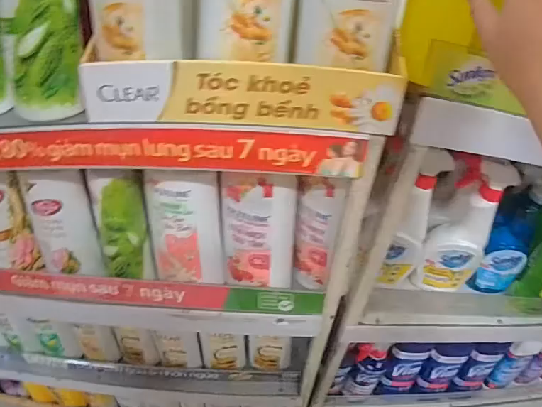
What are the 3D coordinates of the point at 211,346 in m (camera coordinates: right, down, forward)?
(-0.115, 0.262, 0.778)

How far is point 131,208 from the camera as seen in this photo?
50.3cm

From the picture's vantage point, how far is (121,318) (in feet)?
2.236

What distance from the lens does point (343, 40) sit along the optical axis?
0.343 m

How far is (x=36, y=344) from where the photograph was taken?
767 millimetres

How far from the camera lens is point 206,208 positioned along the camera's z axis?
0.527 m

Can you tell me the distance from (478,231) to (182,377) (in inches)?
24.16

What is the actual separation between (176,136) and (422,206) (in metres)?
0.353

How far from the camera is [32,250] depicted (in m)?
0.581

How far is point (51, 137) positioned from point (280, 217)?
0.281m

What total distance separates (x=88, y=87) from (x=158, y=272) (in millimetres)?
304

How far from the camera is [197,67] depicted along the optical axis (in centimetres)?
34.4

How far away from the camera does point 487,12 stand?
25.5 centimetres

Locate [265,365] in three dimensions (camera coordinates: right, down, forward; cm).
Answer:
(-1.5, 31.3, 80.9)

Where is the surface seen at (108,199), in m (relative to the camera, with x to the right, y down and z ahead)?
(-0.192, -0.008, 0.491)

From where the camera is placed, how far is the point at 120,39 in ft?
1.092

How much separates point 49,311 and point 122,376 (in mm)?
203
